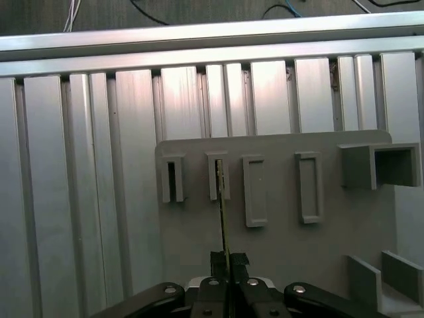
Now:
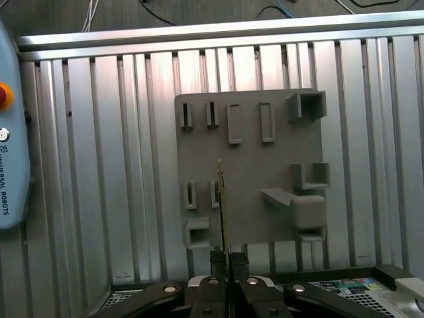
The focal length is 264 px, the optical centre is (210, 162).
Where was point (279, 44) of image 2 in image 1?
[327, 57]
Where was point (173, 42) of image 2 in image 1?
[154, 53]
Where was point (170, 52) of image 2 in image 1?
[149, 69]
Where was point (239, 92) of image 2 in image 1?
[263, 136]
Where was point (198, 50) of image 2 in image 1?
[194, 65]
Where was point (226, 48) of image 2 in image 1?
[240, 62]
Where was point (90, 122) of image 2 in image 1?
[16, 184]
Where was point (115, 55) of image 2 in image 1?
[58, 75]
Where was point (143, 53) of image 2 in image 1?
[104, 72]
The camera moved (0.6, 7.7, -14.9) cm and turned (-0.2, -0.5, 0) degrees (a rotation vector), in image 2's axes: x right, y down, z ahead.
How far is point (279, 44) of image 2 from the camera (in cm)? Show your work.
Match in image 1: (327, 57)
Lens distortion: small
Without the rotation = (327, 57) rotated by (0.2, 0.5, 0) degrees = (330, 56)
Shift in x = 330 - 279 = 51 px
Pixels from centre = 330 - 210 = 120 px
Depth = (focal length * move right - pixels from centre * move ahead) / shift = (264 * 0.6 - 120 * (-14.9)) / 51 = (158.4 - (-1788)) / 51 = 1946.4 / 51 = 38.2 cm
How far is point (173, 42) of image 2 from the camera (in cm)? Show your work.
Match in image 1: (154, 53)
Lens distortion: small
Without the rotation = (154, 53) rotated by (0.2, 0.5, 0) degrees = (156, 52)
Shift in x = 156 - 173 = -17 px
Pixels from centre = 156 - 210 = -54 px
Depth = (focal length * move right - pixels from centre * move ahead) / shift = (264 * 0.6 - (-54) * (-14.9)) / (-17) = (158.4 - 804.6) / (-17) = -646.2 / (-17) = 38.0 cm
